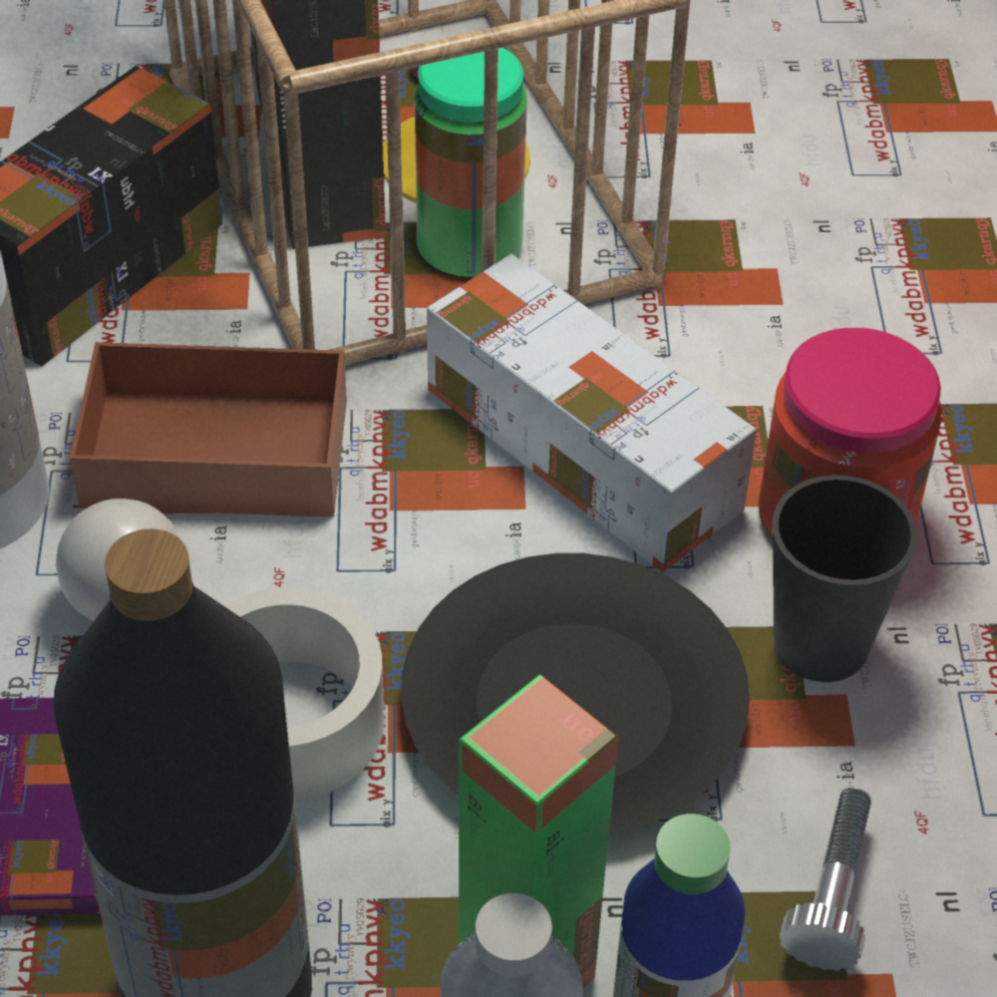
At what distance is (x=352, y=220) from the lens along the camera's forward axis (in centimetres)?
134.7

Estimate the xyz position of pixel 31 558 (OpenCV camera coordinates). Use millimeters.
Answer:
(-253, 33, 1189)

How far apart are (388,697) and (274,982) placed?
8.27 inches

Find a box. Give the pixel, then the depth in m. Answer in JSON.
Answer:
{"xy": [537, 814], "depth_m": 0.862}

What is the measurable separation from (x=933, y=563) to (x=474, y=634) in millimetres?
257

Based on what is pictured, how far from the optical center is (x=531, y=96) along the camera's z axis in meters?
1.458

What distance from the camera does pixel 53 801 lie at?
1069mm

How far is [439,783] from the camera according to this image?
1097 millimetres

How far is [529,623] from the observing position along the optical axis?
1.157m

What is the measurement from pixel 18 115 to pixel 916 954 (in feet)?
2.625

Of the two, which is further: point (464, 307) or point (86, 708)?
point (464, 307)

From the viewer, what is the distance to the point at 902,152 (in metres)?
1.425

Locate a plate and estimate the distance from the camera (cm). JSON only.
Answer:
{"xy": [597, 657], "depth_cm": 114.5}

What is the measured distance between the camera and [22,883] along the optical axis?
3.407 ft

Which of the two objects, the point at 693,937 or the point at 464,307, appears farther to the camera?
the point at 464,307

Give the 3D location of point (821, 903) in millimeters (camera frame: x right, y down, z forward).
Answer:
(149, 187, 1011)

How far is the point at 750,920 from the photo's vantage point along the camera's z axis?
1.048m

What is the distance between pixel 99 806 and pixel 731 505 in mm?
471

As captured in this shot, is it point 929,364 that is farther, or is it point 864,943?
point 929,364
